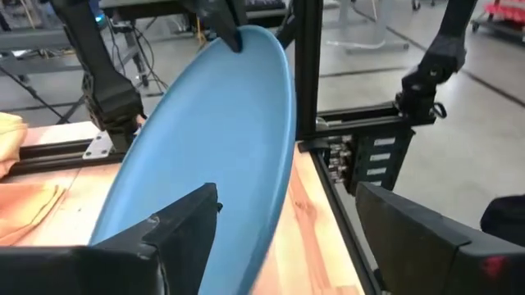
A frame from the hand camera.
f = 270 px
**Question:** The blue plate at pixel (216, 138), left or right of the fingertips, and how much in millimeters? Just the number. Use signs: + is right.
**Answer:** -45

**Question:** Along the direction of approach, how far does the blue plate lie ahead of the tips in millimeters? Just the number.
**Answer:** 86

